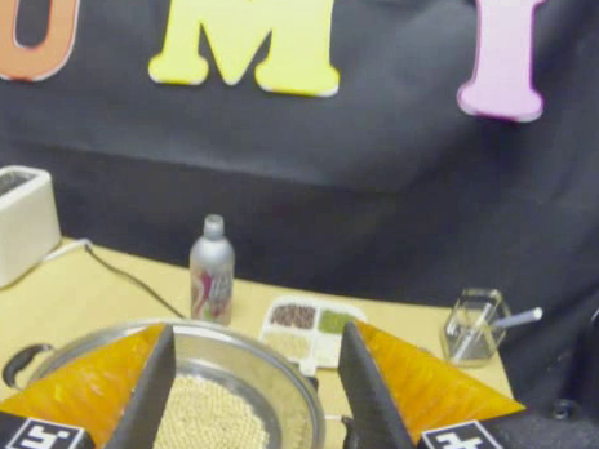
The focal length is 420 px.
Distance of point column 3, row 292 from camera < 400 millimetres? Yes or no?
No.
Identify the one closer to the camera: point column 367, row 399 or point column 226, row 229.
Point column 367, row 399.
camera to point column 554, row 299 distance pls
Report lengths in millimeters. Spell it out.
Seven hundred ninety-four millimetres.
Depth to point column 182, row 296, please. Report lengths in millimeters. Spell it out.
Six hundred seventy-three millimetres.
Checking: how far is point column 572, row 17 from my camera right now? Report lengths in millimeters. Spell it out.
Five hundred forty-five millimetres.
